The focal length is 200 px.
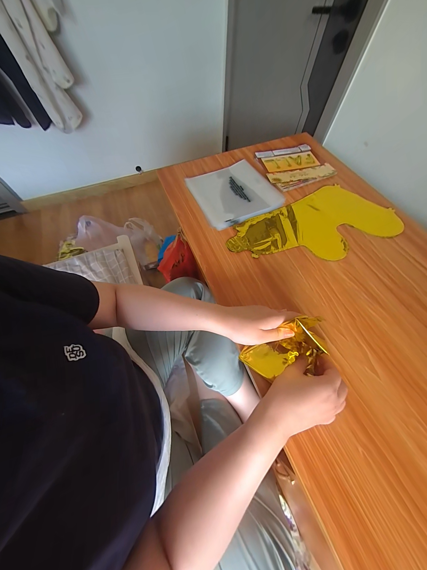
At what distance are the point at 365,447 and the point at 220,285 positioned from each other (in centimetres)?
34.7

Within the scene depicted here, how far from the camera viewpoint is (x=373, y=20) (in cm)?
54.2

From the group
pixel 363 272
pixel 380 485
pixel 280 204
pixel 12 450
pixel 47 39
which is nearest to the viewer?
pixel 12 450

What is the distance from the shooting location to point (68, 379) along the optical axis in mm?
216

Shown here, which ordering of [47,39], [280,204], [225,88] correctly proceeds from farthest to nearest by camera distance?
[225,88], [47,39], [280,204]

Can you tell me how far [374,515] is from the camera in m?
0.259

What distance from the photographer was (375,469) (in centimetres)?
28.1

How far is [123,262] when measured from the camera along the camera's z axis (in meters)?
0.816

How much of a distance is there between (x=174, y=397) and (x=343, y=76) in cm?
118.2

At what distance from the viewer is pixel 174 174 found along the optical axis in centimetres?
58.9

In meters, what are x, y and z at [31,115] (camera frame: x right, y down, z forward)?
(-0.983, -0.919, 1.059)

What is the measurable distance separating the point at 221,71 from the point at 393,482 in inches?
71.23

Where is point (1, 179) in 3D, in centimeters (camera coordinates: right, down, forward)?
(-140.5, -70.0, 129.9)

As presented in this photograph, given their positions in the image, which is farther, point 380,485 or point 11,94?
point 11,94

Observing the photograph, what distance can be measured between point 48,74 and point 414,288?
63.75 inches

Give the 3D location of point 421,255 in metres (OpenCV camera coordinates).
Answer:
(0.475, -0.067, 0.448)

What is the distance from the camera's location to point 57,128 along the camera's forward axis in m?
1.122

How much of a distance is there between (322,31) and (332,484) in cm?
122.2

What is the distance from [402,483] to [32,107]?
188.2 cm

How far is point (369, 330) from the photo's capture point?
1.233 feet

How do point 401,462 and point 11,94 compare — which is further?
point 11,94

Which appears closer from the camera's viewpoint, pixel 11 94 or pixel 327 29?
pixel 327 29

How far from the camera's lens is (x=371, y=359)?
35.0 cm
